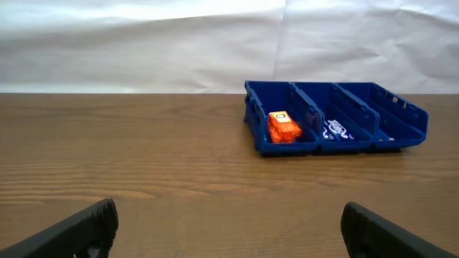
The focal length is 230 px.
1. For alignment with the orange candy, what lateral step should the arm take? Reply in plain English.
From here, 8.3 cm right.
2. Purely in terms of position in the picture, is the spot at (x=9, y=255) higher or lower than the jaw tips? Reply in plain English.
In the picture, the spot at (x=9, y=255) appears lower than the jaw tips.
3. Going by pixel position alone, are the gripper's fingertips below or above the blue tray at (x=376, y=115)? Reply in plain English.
In the image, the gripper's fingertips are below the blue tray at (x=376, y=115).
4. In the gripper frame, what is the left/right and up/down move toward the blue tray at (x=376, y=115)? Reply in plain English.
It's 23.3 cm right and 7.6 cm down in the gripper's frame.
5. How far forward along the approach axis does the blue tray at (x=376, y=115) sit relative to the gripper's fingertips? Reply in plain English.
Close to 29.7 cm.
